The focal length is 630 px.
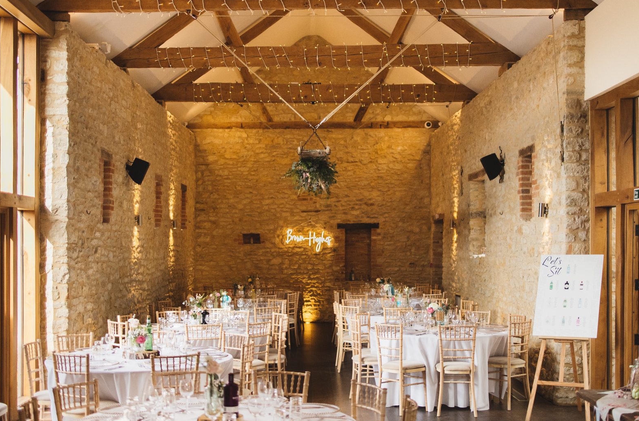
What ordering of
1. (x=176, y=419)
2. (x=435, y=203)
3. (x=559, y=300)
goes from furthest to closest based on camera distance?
(x=435, y=203) > (x=559, y=300) > (x=176, y=419)

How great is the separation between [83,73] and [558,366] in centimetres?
641

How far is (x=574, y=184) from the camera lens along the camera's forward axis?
275 inches

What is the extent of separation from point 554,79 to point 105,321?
621 cm

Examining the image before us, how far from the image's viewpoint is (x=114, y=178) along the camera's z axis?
860 centimetres

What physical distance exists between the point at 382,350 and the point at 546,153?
307cm

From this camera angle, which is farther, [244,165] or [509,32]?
[244,165]

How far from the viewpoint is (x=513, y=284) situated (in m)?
8.67

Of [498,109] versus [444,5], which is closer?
[444,5]

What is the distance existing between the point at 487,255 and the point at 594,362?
11.2ft

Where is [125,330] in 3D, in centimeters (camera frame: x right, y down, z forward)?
(-252, 156, 812)

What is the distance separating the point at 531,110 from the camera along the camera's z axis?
26.6ft

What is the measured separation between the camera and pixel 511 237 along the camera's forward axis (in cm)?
888

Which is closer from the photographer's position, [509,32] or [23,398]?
[23,398]

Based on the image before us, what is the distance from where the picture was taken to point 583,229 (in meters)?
6.97

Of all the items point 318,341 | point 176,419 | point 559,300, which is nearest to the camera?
point 176,419

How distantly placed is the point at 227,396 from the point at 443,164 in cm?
1031

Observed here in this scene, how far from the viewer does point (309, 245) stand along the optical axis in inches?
583

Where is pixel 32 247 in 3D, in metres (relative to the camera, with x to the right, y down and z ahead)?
(-3.07, 0.39, 6.67)

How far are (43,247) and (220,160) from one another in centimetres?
821

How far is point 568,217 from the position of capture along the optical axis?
6.95 meters

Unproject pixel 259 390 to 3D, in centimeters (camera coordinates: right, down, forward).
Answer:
(-42, 126, 443)

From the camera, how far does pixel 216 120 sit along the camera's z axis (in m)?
14.6
